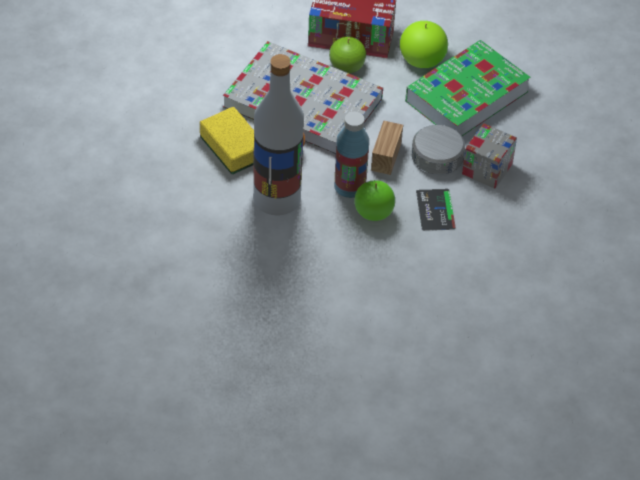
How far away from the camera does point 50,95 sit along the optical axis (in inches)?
131.25

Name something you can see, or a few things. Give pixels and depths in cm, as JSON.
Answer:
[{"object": "block", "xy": [386, 147], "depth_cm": 322.4}, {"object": "book", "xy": [312, 91], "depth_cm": 332.2}]

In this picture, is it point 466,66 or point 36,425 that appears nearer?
point 36,425

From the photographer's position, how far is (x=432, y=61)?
11.043ft

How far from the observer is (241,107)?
3.309 m

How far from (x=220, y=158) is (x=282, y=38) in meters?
0.306

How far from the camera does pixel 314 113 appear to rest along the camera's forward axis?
10.791 feet

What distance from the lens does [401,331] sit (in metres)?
3.035

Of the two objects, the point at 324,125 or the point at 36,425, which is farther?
the point at 324,125

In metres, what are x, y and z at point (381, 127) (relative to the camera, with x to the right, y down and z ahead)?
(0.099, -0.181, 3.253)

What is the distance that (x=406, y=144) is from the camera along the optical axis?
328.8 cm

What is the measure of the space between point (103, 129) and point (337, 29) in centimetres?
43.1

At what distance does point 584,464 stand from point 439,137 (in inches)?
25.01

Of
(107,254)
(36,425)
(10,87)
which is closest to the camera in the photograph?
(36,425)

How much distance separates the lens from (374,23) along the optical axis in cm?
336.4

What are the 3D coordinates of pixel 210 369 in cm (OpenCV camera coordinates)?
(-16.2, 19.1, 297.7)

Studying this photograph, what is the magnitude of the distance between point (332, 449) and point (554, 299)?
445mm

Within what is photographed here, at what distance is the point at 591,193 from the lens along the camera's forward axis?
3.231 metres
